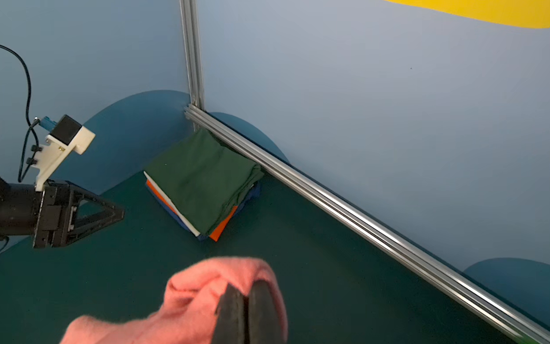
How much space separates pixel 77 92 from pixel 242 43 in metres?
0.405

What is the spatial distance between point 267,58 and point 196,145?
0.998 feet

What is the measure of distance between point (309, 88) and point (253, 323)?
0.594 meters

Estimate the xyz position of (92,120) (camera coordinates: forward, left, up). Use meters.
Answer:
(0.694, 0.462, 0.121)

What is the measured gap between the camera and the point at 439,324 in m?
0.634

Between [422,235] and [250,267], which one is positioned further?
[422,235]

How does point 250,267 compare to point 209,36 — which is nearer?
point 250,267

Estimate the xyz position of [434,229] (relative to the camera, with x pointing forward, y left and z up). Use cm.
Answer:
(62.2, -29.6, -9.5)

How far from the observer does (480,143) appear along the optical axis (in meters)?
0.484

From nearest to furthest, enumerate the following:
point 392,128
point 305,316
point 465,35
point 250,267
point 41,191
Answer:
point 250,267 → point 41,191 → point 465,35 → point 392,128 → point 305,316

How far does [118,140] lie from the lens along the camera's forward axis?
76.9 centimetres

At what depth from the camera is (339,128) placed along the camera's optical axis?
63.8cm

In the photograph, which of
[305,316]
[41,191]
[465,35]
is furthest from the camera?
[305,316]

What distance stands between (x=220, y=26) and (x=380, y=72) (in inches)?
15.95

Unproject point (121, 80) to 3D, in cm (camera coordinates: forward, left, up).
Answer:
(69.8, 39.3, 22.0)

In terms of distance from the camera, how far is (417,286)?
685 mm

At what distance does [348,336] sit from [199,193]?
40.7 centimetres

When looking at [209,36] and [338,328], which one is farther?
[209,36]

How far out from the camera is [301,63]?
61.0cm

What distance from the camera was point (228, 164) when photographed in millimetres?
767

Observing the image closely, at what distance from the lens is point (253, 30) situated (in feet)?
2.104

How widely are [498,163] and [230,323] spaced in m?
0.532

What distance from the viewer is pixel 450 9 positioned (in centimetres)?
41.2
